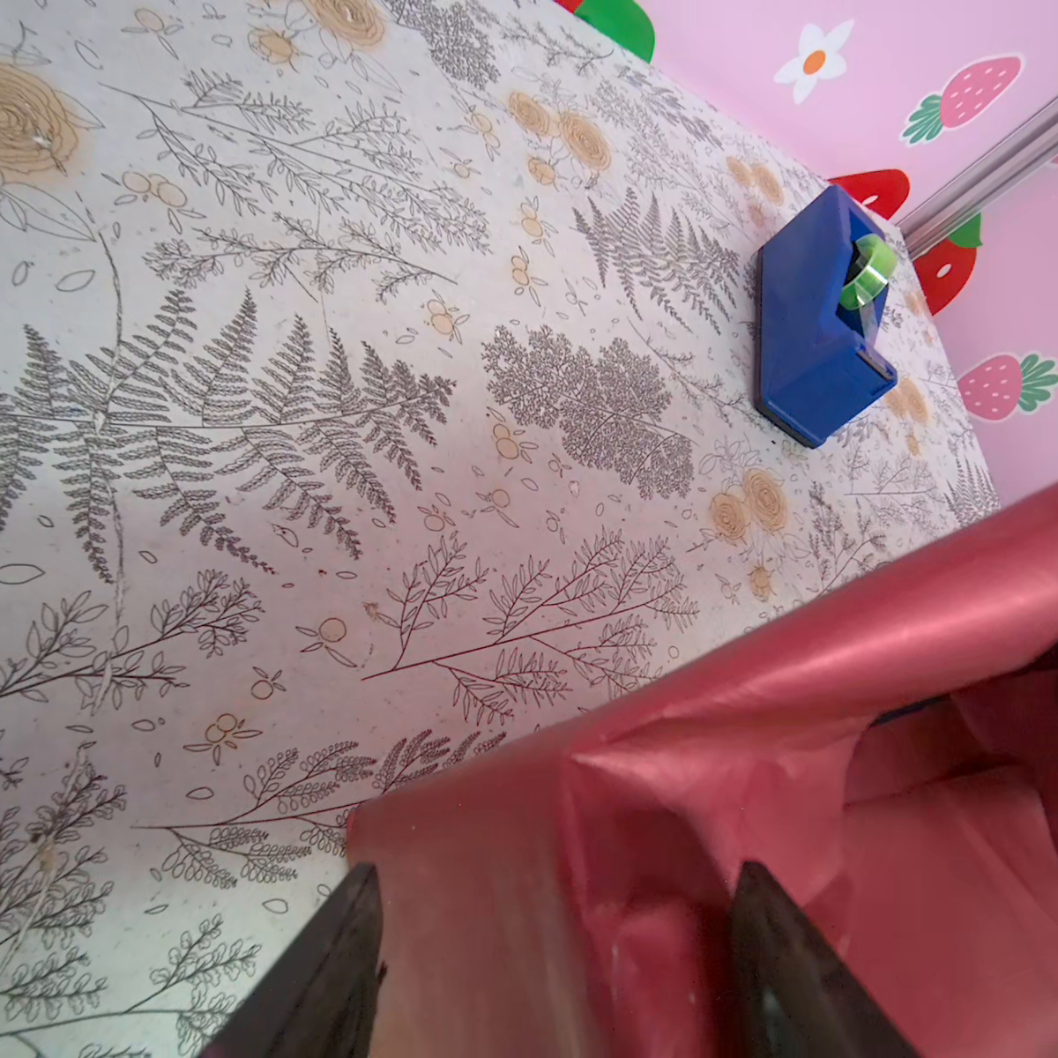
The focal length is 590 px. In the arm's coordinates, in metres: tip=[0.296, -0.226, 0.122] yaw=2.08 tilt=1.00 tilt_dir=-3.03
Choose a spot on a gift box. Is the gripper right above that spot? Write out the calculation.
Gift box: pixel (597, 909)
Spot straight below the gripper: (553, 898)
Offset right in the picture ~ 0.000 m
Offset up in the picture ~ 0.000 m
Picture right, in the arm's axes = (cos(yaw), sin(yaw)) = (cos(2.08), sin(2.08)) = (-0.487, 0.873)
Picture up, in the arm's axes = (-sin(yaw), cos(yaw)) = (-0.873, -0.487)
Move = offset right * picture right + offset up * picture up = 0.000 * (-0.487, 0.873) + 0.000 * (-0.873, -0.487) = (0.000, 0.000) m
Target = tip + move = (0.296, -0.226) + (0.000, 0.000) = (0.296, -0.226) m
Distance to move = sqrt(0.000**2 + 0.000**2) = 0.000 m
Lined up (within 0.02 m)? 0.000 < 0.02, so yes
